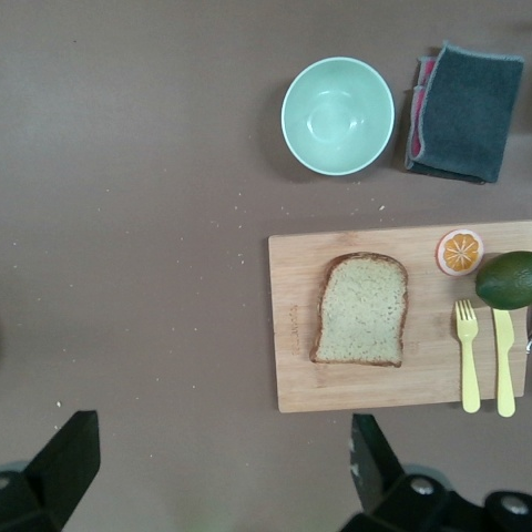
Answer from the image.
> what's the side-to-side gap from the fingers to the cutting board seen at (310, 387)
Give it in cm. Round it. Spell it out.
right: eight centimetres
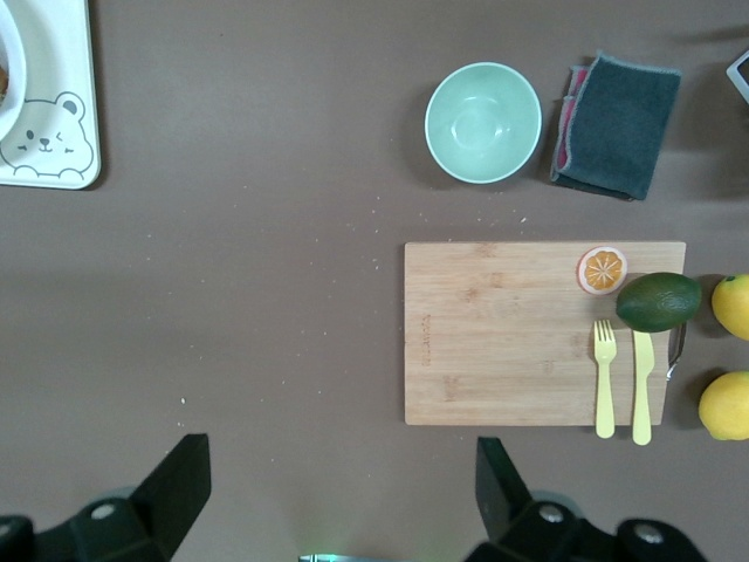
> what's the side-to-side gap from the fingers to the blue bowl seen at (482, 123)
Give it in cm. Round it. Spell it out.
right: thirteen centimetres
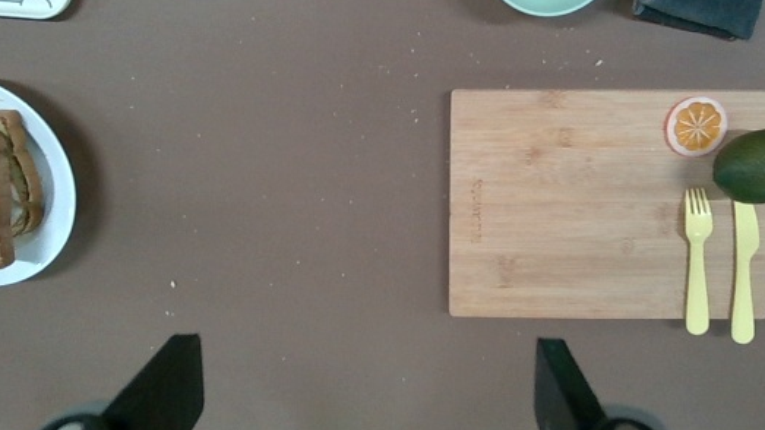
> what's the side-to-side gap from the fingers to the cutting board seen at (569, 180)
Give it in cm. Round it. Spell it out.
right: seventeen centimetres
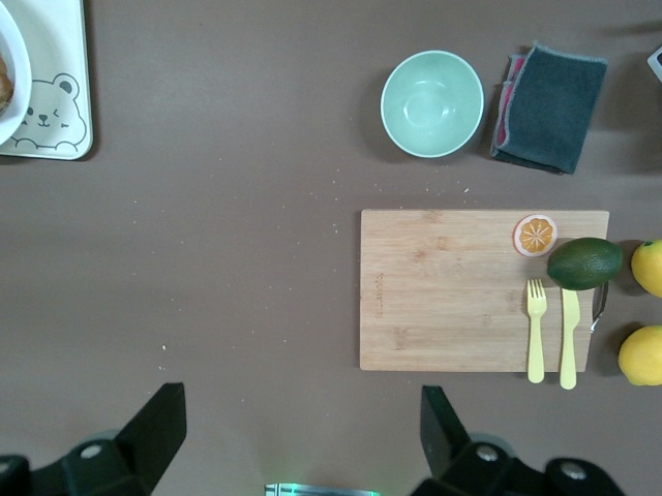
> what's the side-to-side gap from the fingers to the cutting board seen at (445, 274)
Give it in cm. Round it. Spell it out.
right: seventeen centimetres
